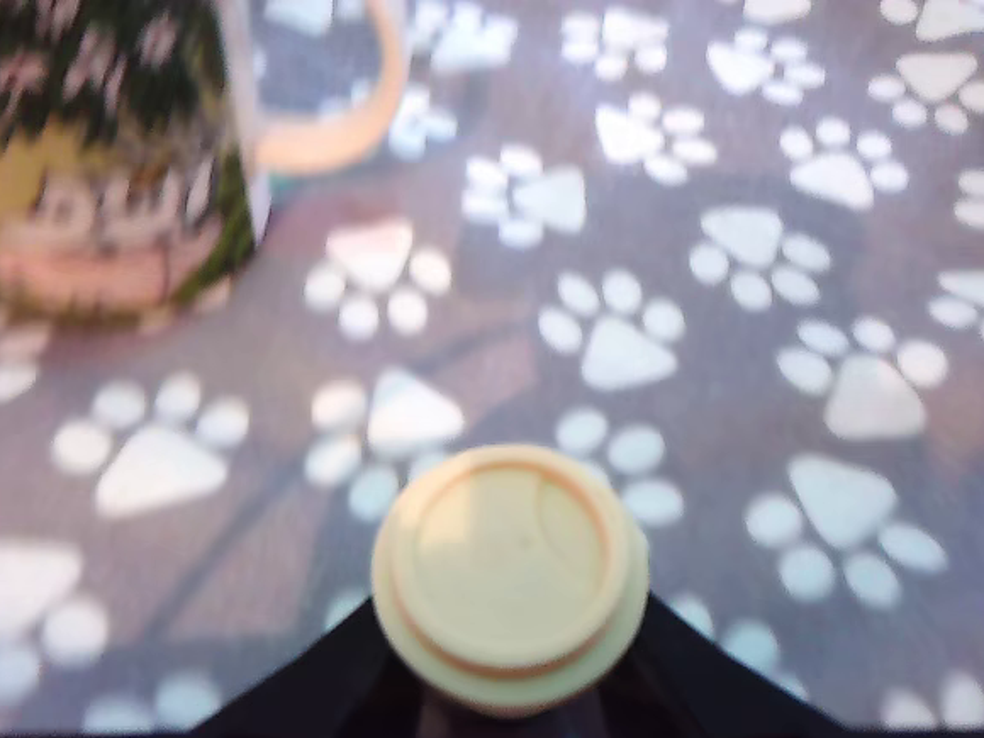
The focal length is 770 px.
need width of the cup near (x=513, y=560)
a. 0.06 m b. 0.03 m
b
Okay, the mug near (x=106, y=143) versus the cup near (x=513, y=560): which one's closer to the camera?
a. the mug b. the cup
b
